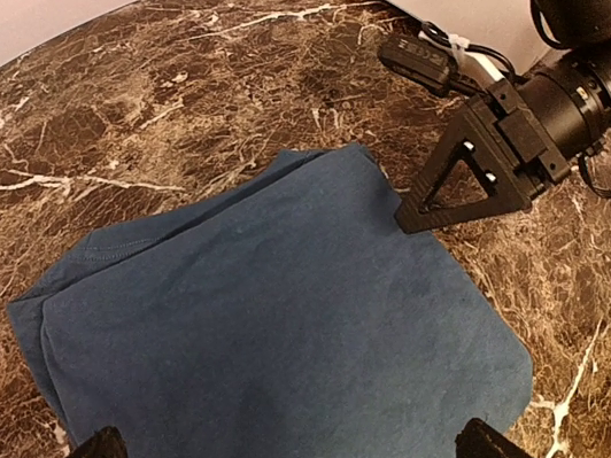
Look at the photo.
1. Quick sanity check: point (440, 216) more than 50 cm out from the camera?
No.
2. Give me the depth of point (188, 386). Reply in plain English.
19.5 cm or so.
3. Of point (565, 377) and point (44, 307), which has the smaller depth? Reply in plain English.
Point (44, 307) is closest.
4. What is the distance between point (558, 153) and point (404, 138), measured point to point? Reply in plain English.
Estimated: 16.2 cm.
